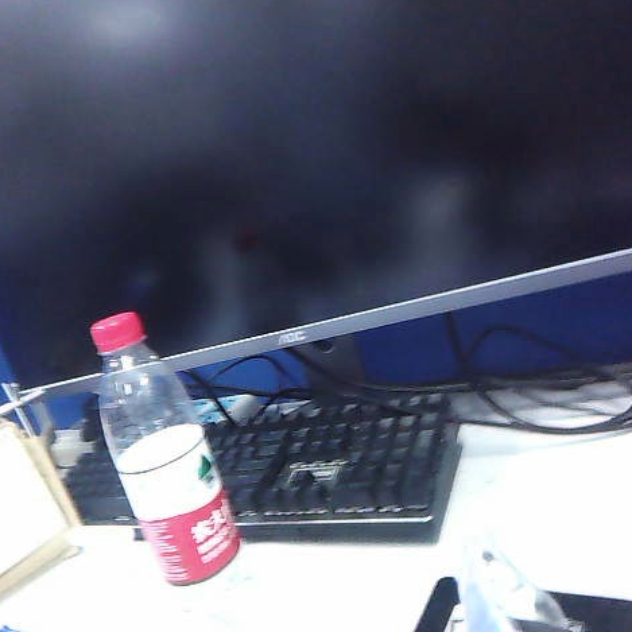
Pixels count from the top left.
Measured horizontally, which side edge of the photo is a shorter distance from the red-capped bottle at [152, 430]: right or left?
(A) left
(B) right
(A) left
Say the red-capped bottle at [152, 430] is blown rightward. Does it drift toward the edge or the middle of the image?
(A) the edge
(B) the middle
(B) the middle
